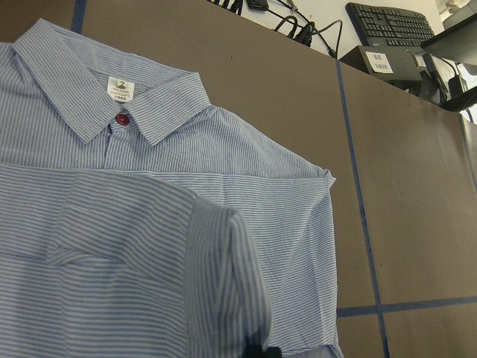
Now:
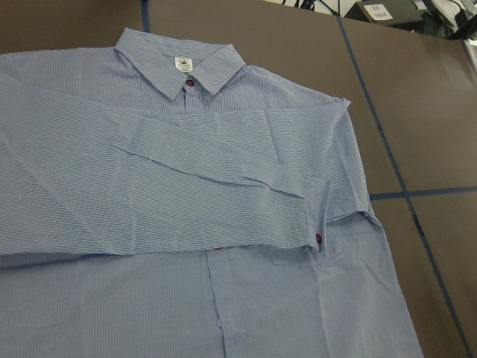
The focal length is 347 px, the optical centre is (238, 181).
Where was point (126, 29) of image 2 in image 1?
[40, 21]
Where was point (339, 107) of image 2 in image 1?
[321, 184]
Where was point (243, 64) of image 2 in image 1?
[207, 105]
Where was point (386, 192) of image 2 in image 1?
[357, 305]
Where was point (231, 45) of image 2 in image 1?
[197, 75]
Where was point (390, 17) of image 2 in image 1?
[391, 71]
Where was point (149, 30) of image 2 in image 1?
[80, 29]
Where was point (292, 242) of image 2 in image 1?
out of view
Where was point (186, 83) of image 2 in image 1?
[116, 119]
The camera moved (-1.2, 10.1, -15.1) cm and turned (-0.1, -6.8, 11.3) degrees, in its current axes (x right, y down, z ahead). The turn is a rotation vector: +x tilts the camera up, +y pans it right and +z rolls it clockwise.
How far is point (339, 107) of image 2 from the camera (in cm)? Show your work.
In image 1: (321, 184)
Lens distortion: small
Corrected for the turn = (321, 184) rotated by (0.1, 6.8, -11.3) degrees = (365, 162)
Shift in y = 162 − 107 = 55 px
Pixels from centre = 162 − 181 = -19 px
Depth = (focal length × move down − pixels from centre × move ahead) / shift = (347 × 10.1 − (-19) × (-15.1)) / 55 = (3504.7 − 286.9) / 55 = 3217.8 / 55 = 58.5 cm
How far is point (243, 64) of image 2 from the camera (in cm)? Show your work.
In image 1: (207, 105)
Lens distortion: small
Corrected for the turn = (207, 105) rotated by (0.1, 6.8, -11.3) degrees = (234, 108)
Shift in y = 108 − 64 = 44 px
Pixels from centre = 108 − 181 = -73 px
Depth = (focal length × move down − pixels from centre × move ahead) / shift = (347 × 10.1 − (-73) × (-15.1)) / 44 = (3504.7 − 1102.3) / 44 = 2402.4 / 44 = 54.6 cm
